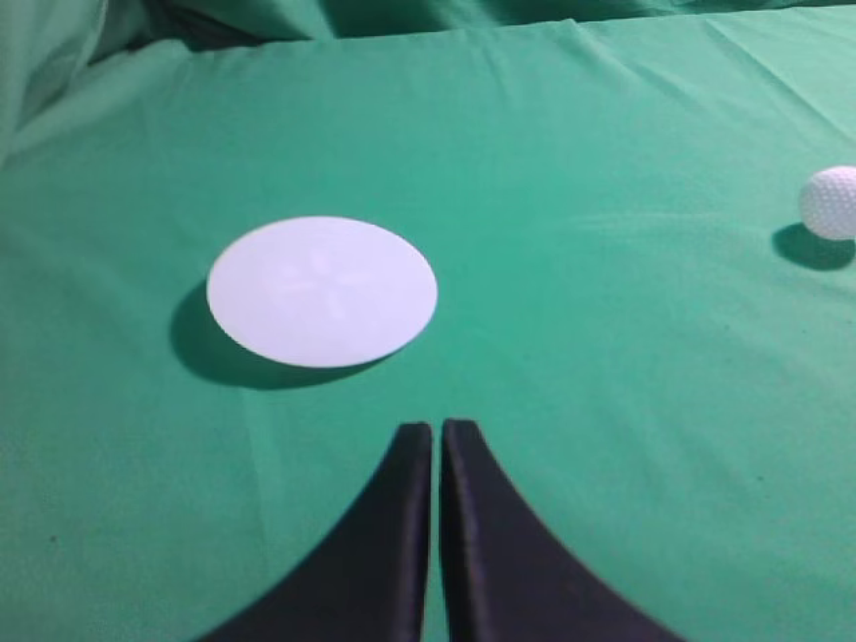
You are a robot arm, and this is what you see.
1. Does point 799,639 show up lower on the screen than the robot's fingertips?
yes
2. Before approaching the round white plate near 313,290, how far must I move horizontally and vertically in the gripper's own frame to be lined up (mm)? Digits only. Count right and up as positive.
(-63, -45)
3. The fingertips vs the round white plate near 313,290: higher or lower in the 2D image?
lower
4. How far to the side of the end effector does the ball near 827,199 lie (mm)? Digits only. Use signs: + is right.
+203
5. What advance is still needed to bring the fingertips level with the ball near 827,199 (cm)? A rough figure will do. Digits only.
24
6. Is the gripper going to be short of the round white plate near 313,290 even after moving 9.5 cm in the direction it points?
yes
